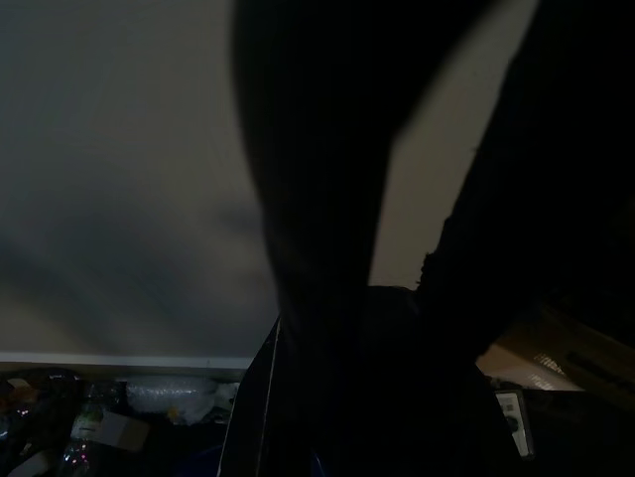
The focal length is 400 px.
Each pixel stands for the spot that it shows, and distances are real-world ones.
[request] How far would I have to move to get from pixel <268, 416> to pixel <245, 448> in a straight line?
[reply] I get 0.6 centimeters.
[request] I need the actual distance from pixel <409, 312> to pixel <272, 362>, not the on-screen one.
[reply] It comes to 2.8 centimeters.
[request] I need to know: is pixel <409, 312> over 4 centimeters from the camera?
[reply] Yep.
